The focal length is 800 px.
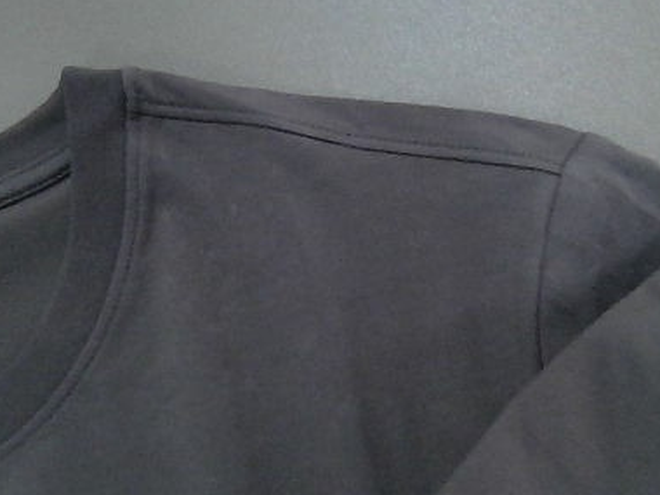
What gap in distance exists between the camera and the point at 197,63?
0.251 metres

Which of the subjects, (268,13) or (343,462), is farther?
(268,13)

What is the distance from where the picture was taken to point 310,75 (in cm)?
24.6

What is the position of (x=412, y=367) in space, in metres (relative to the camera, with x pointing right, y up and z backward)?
(0.023, -0.033, -0.220)

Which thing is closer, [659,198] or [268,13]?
[659,198]

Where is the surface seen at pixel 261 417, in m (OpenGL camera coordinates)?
(-0.019, -0.048, -0.223)

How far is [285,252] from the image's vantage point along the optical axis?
23.2 cm

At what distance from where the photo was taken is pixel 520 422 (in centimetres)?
21.2

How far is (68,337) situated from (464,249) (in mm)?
118

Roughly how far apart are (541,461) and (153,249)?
124 millimetres

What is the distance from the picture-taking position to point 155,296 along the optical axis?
234 mm

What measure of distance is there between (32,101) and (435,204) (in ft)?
0.429

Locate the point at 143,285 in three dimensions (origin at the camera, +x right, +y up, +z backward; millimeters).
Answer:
(-55, -11, -235)

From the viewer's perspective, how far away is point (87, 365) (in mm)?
233

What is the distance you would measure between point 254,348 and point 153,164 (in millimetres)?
64

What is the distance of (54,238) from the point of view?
0.242 meters

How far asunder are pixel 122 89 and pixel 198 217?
4.8 centimetres

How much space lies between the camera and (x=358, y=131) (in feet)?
0.781

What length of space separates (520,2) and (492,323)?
0.097 m

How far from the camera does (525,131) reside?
231mm

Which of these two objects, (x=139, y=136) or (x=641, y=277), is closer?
(x=641, y=277)
